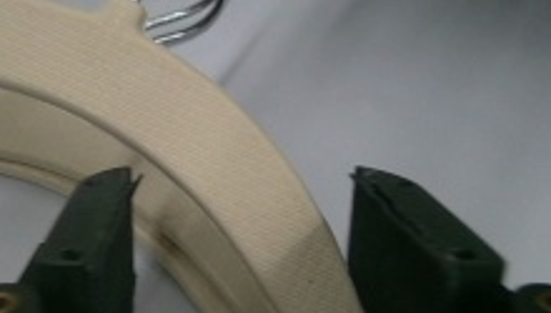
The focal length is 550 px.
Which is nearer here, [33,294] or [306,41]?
[33,294]

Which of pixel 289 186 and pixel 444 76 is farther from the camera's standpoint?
pixel 444 76

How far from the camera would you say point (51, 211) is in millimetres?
123

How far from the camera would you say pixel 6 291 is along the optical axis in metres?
0.063

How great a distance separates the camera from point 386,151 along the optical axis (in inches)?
6.36

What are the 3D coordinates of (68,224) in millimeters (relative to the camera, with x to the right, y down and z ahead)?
(-30, 10, 75)

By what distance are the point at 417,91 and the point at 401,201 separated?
93mm

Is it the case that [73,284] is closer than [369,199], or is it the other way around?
[73,284]

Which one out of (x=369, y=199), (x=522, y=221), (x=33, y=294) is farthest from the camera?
(x=522, y=221)

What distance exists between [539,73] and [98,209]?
160 millimetres

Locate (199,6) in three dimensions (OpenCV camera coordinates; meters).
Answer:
(-0.024, -0.046, 0.168)

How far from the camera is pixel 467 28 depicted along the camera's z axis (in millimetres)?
194

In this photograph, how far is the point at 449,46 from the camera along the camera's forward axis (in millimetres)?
188

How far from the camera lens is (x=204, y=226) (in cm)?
12.2

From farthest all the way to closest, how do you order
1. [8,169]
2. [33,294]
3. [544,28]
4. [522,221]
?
[544,28], [522,221], [8,169], [33,294]

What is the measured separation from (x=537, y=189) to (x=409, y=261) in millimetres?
105

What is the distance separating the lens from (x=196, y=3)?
0.551ft

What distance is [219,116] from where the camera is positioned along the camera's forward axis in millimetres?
79

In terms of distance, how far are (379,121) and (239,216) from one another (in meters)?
0.096

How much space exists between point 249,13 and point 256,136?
0.103 metres

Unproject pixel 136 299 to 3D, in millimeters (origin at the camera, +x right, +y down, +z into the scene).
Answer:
(-32, 33, 123)

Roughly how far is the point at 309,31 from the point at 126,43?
0.352 feet

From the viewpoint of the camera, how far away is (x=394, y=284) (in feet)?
0.274
